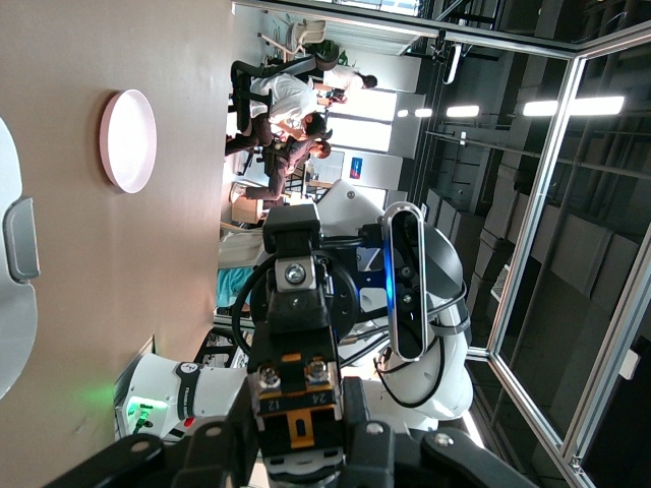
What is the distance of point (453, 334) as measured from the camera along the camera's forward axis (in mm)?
531

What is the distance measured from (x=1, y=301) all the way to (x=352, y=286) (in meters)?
0.249

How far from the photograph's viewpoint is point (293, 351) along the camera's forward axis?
0.152 m

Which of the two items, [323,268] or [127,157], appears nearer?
[323,268]

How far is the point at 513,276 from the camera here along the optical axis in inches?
58.26

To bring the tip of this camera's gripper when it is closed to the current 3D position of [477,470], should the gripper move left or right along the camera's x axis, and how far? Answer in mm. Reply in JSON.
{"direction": "right", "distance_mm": 47}

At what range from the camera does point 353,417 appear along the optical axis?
12.7cm

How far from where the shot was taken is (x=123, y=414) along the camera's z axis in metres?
0.798

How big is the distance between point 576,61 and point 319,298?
150.6cm

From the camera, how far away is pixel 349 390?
0.477 ft

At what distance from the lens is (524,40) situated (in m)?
1.239

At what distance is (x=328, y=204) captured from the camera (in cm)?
36.9

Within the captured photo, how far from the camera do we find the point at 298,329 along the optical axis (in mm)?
162

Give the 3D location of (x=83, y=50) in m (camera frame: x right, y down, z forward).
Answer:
(-0.351, -0.284, 0.559)

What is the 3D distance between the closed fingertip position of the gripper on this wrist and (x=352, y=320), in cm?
9.0

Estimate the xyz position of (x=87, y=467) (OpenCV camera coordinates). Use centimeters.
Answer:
(-6.1, 5.6, 9.9)

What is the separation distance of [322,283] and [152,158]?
72.8 centimetres

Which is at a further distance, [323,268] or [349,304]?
[349,304]

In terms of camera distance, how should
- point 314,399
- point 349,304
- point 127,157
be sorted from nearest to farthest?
point 314,399
point 349,304
point 127,157

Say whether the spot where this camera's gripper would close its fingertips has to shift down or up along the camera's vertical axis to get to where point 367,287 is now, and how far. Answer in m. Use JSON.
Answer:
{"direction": "up", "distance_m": 0.036}

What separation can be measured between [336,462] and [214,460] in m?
0.056

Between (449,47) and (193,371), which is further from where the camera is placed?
(449,47)

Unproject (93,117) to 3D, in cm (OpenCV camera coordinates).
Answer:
(-36.2, -20.1, 59.9)

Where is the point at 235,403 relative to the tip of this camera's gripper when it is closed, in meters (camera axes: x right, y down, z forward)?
(-0.023, -0.008, -0.026)

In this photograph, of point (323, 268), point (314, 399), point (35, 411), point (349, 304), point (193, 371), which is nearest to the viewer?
point (314, 399)

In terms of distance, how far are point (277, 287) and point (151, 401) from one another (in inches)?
31.23

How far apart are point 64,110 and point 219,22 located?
0.748m
